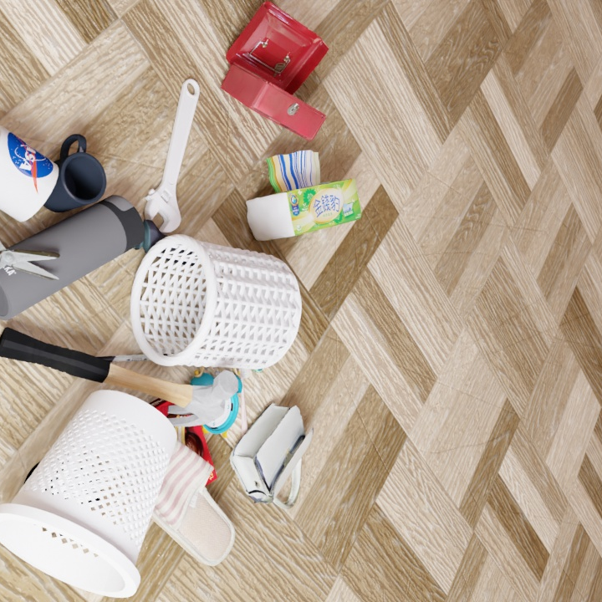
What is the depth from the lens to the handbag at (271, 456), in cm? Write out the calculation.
Edge pixels: (280, 406), (257, 502)
Actual size across the line of sight ≈ 16.8 cm
Size in the image = √((280 - 257)² + (502 - 406)²) = 99 px
Focal length ≈ 770 px
Depth = focal length · actual size / size in the image = 770 · 16.8 / 99 = 130.7 cm
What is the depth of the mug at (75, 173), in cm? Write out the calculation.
Edge pixels: (75, 133), (75, 209)
Actual size across the line of sight ≈ 10.6 cm
Size in the image = 209 - 133 = 76 px
Depth = focal length · actual size / size in the image = 770 · 10.6 / 76 = 107.4 cm
